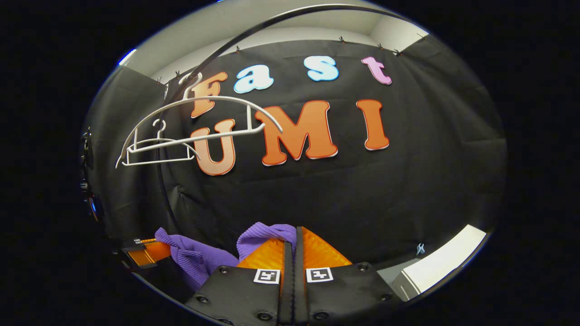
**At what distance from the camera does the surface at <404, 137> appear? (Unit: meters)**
about 0.666 meters

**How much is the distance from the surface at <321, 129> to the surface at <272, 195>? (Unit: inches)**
about 17.7 inches

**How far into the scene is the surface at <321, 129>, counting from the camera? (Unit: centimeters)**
about 68.4 centimeters

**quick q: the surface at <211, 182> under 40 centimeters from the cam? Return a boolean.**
false

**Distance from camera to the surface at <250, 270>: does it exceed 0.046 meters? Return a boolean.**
true

